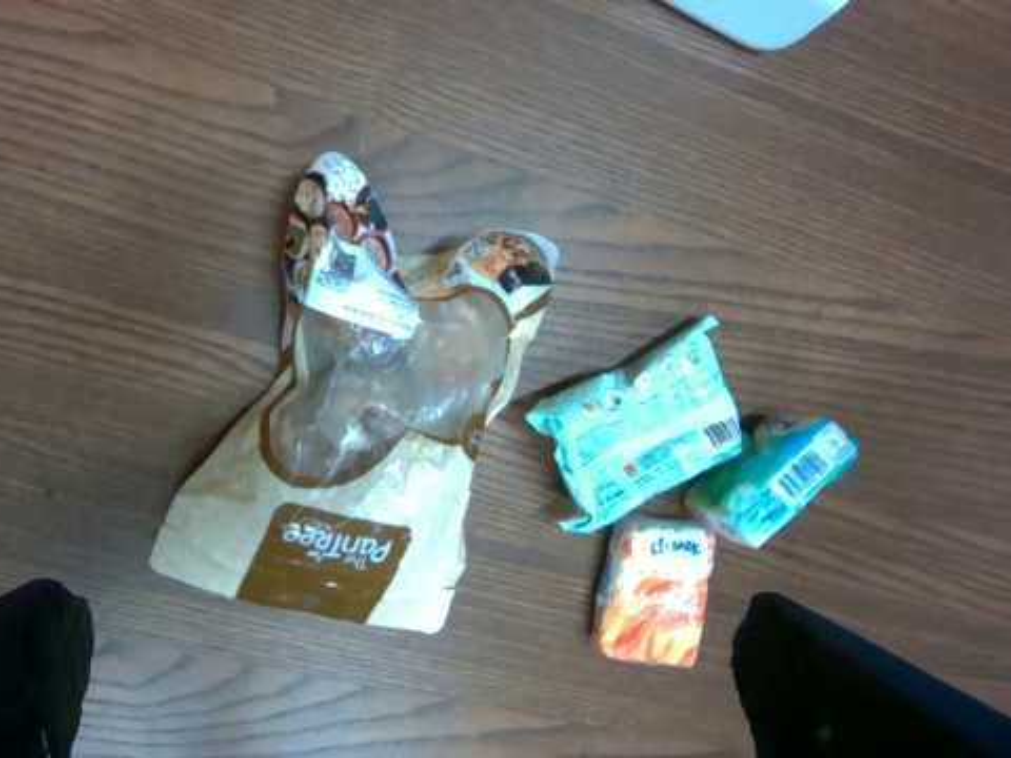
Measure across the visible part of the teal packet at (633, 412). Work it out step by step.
Actual size ≈ 7.0 cm
Endpoints: (613, 371), (671, 488)
Size in pixels = sqrt((671 - 613)^2 + (488 - 371)^2) = 131 px
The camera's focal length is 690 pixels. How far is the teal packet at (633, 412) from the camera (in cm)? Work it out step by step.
Distance from the camera = focal length * actual size / size in pixels = 690 * 7.0 / 131 = 36.9 cm
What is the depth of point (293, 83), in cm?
33.4
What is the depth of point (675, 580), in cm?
36.0
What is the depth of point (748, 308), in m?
0.387
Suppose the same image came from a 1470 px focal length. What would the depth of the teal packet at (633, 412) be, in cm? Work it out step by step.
Distance from the camera = focal length * actual size / size in pixels = 1470 * 7.0 / 131 = 78.5 cm
